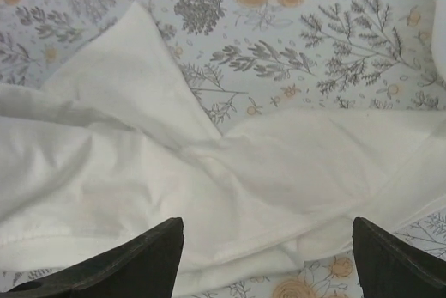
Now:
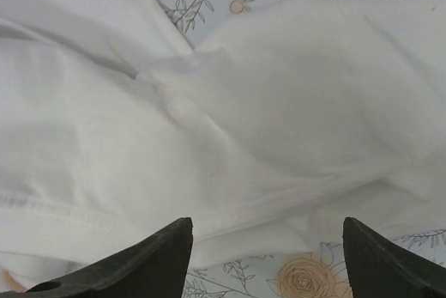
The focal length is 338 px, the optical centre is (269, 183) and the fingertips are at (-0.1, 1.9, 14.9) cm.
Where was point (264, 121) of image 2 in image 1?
[270, 178]
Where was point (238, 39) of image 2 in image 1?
[253, 128]
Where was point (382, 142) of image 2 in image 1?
[345, 190]
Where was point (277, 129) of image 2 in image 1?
[279, 183]
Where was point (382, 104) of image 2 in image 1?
[343, 167]
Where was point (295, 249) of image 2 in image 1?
[286, 272]
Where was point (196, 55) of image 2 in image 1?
[225, 137]
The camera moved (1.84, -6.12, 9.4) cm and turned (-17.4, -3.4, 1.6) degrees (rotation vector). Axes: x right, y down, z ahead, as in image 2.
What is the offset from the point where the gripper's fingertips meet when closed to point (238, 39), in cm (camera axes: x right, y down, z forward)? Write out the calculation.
In image 1: (253, 128)
Lens distortion: small
With the camera's turn undone = (253, 128) rotated by (17.4, 3.4, -1.6) degrees = (269, 14)
Disparity in x = 269 - 238 = 31 px
Pixels from centre = 269 - 269 = 0 px
Depth = (focal length * move right - pixels from centre * move ahead) / disparity = (338 * 1.84 - 0 * 9.4) / 31 = (621.92 - 0) / 31 = 621.92 / 31 = 20.1 cm
Right of the camera = (x - centre x) * depth / focal length = (238 - 269) * 20.1 / 338 = -1.8 cm
Down from the camera = (y - centre y) * depth / focal length = (39 - 183) * 20.1 / 338 = -8.6 cm
Offset = (right, down, depth) - fingertips = (-1.8, -8.6, 20.1) - (-0.1, 1.9, 14.9) = (-1.7, -10.5, 5.2) cm
Between the fingers? no
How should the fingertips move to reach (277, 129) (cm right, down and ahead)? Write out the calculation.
In image 1: (279, 183)
Lens distortion: small
With the camera's turn undone = (279, 183) rotated by (17.4, 3.4, -1.6) degrees = (299, 76)
Disparity in y = 76 - 129 = -53 px
Pixels from centre = 76 - 183 = -107 px
Depth = (focal length * move down - pixels from centre * move ahead) / disparity = (338 * (-6.12) - (-107) * 9.4) / (-53) = (-2068.56 - (-1005.8)) / (-53) = -1062.76 / (-53) = 20.1 cm
Right of the camera = (x - centre x) * depth / focal length = (277 - 269) * 20.1 / 338 = 0.5 cm
Down from the camera = (y - centre y) * depth / focal length = (129 - 183) * 20.1 / 338 = -3.2 cm
Offset = (right, down, depth) - fingertips = (0.5, -3.2, 20.1) - (-0.1, 1.9, 14.9) = (0.6, -5.1, 5.2) cm
Between the fingers? no
